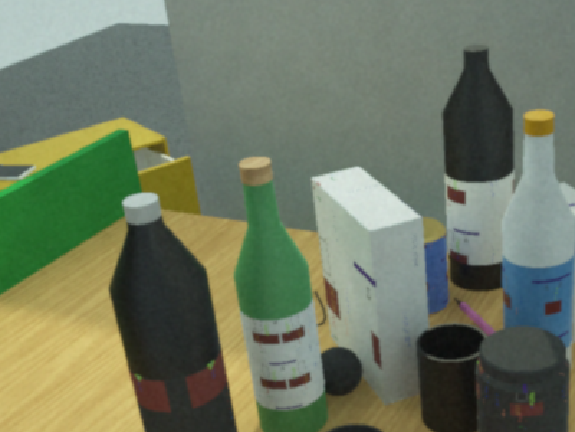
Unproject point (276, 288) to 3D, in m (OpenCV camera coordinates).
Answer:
(-0.010, 0.071, 0.908)

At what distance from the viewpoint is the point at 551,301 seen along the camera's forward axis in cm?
96.6

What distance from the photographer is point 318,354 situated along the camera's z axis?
3.184 ft

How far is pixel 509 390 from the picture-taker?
0.821 metres

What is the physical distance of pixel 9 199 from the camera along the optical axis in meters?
1.381

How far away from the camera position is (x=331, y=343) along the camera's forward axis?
3.770 ft

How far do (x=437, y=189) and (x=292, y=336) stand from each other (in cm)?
65.2

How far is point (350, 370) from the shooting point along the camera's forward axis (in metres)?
1.017

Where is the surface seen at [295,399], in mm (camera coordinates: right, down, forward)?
(8, 190, 962)

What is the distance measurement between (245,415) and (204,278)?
0.258m

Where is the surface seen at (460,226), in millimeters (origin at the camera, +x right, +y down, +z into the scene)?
(223, 13, 1192)

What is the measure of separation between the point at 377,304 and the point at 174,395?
9.38 inches

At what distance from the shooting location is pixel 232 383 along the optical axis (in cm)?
109.7

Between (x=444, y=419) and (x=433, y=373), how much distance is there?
5.6 cm

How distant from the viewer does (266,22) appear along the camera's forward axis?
1.560m

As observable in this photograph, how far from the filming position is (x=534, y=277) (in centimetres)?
95.7
